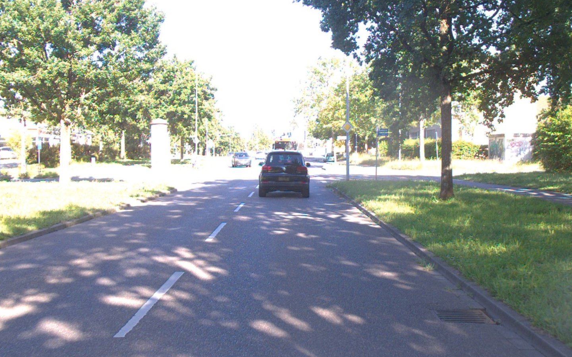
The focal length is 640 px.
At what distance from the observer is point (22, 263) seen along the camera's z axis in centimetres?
958

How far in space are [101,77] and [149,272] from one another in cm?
2501

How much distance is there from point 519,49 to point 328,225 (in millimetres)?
9825

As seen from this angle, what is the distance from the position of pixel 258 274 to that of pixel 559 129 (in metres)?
31.8

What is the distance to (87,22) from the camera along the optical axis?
2706 centimetres

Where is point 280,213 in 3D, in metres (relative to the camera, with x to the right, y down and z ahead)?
(-0.13, 0.88, 17.07)

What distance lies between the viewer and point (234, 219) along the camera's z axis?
1527 centimetres

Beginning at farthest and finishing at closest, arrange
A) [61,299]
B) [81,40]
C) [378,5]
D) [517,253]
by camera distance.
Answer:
[81,40]
[378,5]
[517,253]
[61,299]

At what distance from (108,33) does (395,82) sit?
529 inches

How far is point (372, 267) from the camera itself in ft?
29.4

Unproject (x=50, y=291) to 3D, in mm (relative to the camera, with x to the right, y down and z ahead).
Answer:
(-2718, 1247, 7558)

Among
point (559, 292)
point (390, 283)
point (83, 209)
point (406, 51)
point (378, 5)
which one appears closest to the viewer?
point (559, 292)

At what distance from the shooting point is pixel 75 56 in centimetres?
2655

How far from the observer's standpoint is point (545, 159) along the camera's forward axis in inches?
1457

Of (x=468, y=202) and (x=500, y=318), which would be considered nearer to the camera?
(x=500, y=318)

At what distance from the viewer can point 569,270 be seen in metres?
7.35

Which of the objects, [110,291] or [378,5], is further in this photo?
[378,5]

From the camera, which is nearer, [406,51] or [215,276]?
[215,276]

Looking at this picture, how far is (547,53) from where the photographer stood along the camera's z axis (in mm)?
20482

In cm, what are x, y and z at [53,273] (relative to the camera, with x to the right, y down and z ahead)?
(-312, 121, 878)

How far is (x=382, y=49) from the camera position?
1859cm

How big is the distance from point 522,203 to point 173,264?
10918mm

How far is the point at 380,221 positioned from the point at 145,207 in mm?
8145
